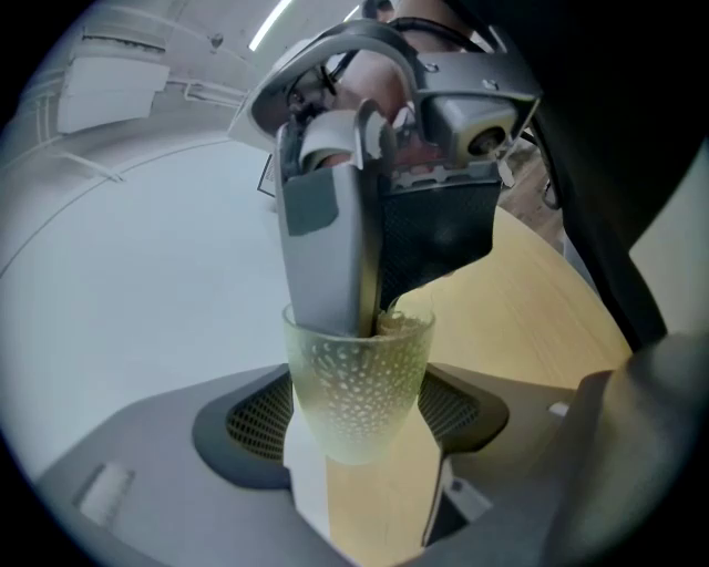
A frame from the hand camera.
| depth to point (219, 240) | 23 inches |
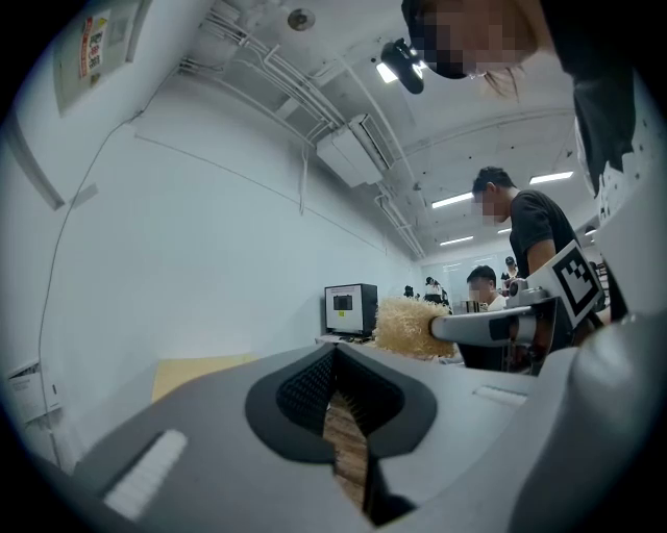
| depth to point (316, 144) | 74 inches |
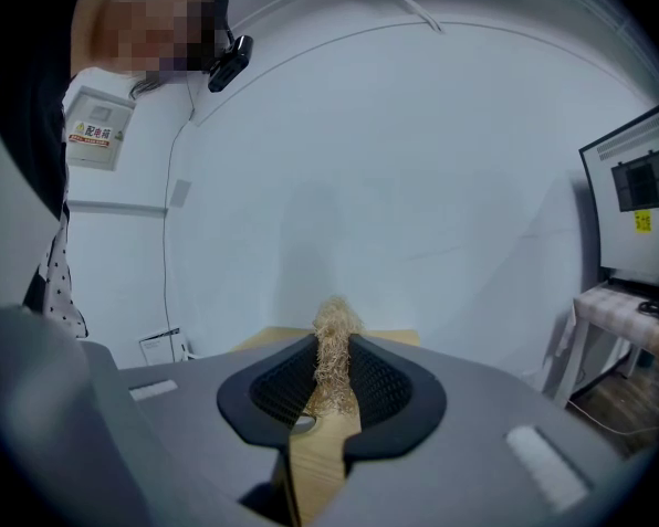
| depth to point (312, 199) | 23 inches |
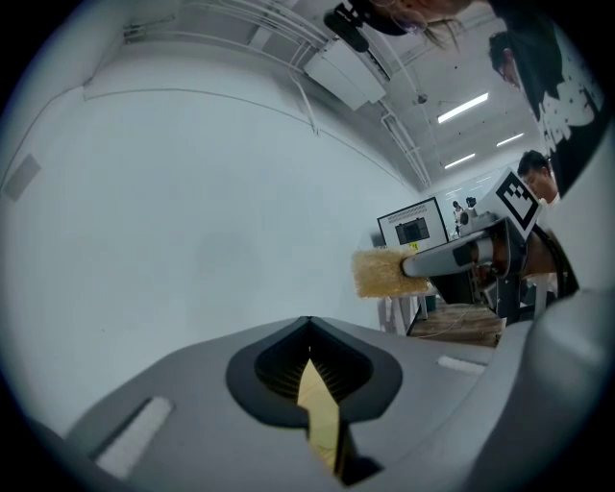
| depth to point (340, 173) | 43 inches |
